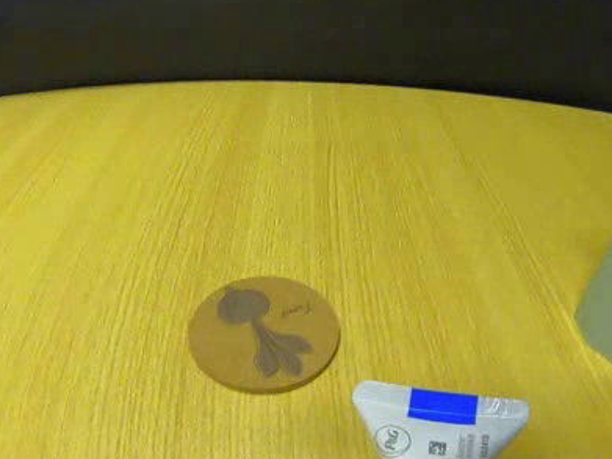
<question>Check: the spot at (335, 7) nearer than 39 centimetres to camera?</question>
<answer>No</answer>
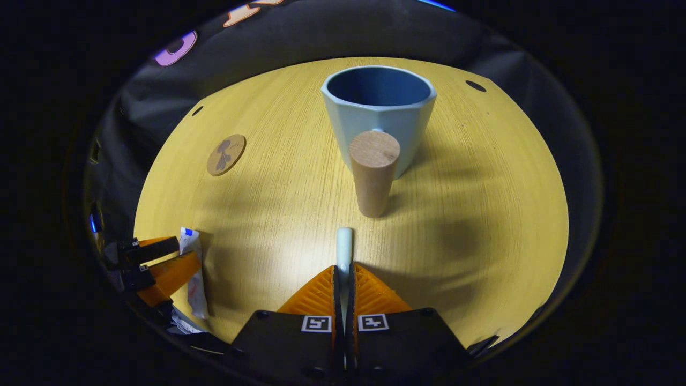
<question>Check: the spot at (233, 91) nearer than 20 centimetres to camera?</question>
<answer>No</answer>
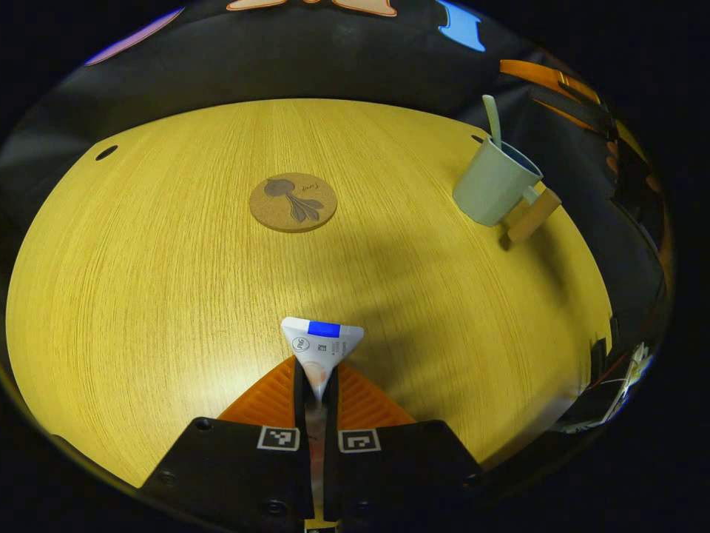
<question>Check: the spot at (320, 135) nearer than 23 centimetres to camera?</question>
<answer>No</answer>
